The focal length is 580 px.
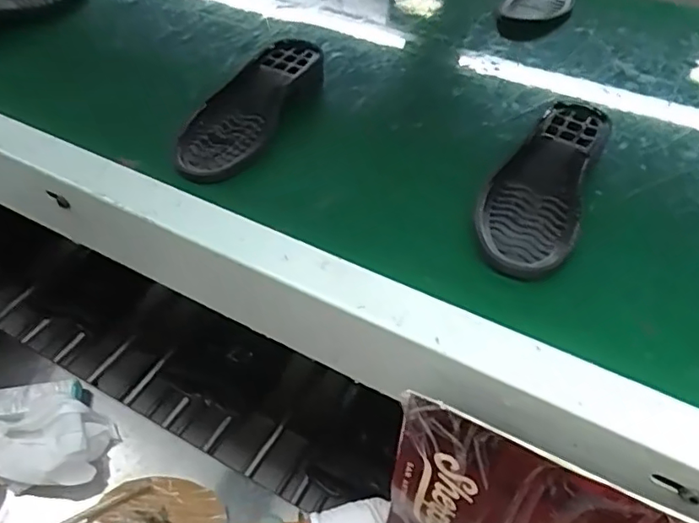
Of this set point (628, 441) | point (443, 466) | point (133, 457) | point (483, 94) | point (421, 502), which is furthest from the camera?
point (133, 457)

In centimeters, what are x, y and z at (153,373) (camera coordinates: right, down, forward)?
(-26.2, 14.9, 77.1)

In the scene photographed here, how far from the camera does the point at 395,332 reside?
37.0cm

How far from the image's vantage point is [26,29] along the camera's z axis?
0.70 metres

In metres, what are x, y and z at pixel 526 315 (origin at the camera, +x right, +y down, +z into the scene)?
(0.124, 0.038, 0.406)

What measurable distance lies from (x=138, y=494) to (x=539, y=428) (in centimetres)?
45.9

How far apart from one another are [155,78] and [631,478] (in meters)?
0.62

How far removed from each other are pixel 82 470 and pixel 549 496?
50.2 cm

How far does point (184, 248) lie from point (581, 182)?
0.33 meters

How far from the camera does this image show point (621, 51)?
0.67 meters

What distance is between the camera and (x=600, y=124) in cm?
52.3

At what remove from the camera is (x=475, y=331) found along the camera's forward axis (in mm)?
369

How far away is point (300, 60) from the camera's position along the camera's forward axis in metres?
0.58

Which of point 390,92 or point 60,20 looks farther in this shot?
point 60,20

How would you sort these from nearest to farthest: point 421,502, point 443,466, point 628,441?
point 628,441
point 443,466
point 421,502

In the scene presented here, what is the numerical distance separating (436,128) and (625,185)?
0.576 ft

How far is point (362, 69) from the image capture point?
0.63 m

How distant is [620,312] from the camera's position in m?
0.39

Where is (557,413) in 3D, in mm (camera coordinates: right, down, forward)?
(123, 90, 343)

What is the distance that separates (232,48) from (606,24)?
46.0cm

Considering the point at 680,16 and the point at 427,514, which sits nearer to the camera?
the point at 427,514

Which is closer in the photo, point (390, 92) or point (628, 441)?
point (628, 441)

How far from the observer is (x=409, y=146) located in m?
0.54
